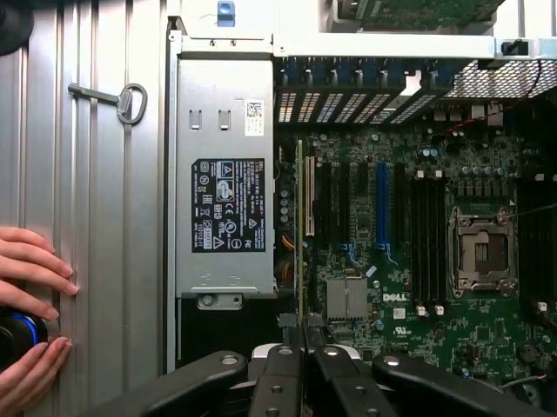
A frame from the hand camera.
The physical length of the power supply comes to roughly 6.7 inches.
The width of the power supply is 2.6 inches.
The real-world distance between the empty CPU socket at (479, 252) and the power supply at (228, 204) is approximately 12.0 inches.
